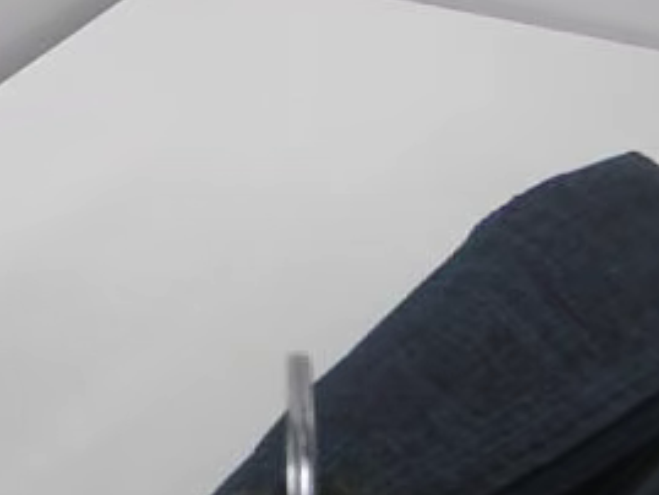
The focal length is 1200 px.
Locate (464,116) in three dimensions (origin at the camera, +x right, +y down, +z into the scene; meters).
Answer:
(0.073, -0.071, 0.660)

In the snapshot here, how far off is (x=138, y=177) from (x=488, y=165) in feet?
0.701

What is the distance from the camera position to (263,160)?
2.246 ft

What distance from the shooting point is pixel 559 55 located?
0.681 meters

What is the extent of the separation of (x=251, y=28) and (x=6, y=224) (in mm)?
219

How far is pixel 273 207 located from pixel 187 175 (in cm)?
7.4

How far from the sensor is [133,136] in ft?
2.450

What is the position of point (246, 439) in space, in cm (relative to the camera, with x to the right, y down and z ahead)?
(-3.6, 8.3, 51.0)

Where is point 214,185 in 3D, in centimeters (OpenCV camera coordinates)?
(-6.5, -3.5, 67.8)

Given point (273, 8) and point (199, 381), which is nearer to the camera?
point (199, 381)

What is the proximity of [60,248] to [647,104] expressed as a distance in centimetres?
32.6

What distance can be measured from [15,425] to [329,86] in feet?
0.934

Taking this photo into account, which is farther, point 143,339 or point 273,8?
point 273,8

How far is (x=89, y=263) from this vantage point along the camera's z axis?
652 mm

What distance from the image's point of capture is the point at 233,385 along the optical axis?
1.774 feet

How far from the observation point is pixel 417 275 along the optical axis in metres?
0.566

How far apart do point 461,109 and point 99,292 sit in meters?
0.221

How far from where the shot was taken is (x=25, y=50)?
0.873 meters

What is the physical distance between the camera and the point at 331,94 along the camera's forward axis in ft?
2.356

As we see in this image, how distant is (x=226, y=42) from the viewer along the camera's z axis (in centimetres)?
81.1
